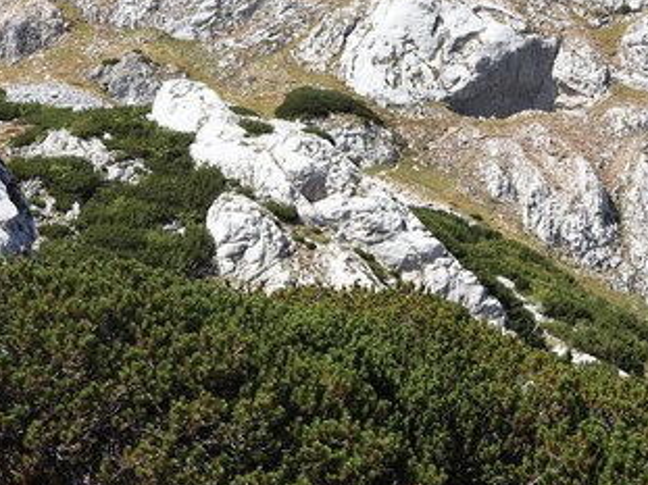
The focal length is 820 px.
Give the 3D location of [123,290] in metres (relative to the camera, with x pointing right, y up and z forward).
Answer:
(-3.01, -0.70, 13.22)

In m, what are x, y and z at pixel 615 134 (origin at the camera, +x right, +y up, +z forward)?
(15.86, 5.86, 42.80)

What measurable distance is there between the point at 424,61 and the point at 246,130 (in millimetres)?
19106

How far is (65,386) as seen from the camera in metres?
11.3

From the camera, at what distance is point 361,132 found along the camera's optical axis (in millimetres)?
42446

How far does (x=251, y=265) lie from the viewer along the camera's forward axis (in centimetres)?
2462

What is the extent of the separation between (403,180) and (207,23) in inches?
843

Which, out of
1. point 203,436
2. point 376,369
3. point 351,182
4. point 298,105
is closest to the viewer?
point 203,436

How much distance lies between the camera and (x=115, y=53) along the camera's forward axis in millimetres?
52249

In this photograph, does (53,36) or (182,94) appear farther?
(53,36)

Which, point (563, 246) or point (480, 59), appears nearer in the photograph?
point (563, 246)

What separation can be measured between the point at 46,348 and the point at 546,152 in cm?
3451

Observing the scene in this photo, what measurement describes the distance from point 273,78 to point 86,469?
40.9 metres

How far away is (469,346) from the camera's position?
16.3 meters

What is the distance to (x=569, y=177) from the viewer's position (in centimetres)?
4018

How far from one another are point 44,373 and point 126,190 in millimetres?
18095

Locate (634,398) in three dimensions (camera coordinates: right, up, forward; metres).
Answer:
(5.60, -2.83, 14.46)

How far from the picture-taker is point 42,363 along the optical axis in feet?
38.1

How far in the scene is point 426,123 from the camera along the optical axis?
1764 inches

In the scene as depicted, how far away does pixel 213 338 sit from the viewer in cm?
1254

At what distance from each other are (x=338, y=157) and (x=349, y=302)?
41.0 ft

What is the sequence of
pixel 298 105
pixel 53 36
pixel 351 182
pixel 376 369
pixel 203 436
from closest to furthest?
1. pixel 203 436
2. pixel 376 369
3. pixel 351 182
4. pixel 298 105
5. pixel 53 36

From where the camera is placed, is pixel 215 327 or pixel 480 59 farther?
pixel 480 59
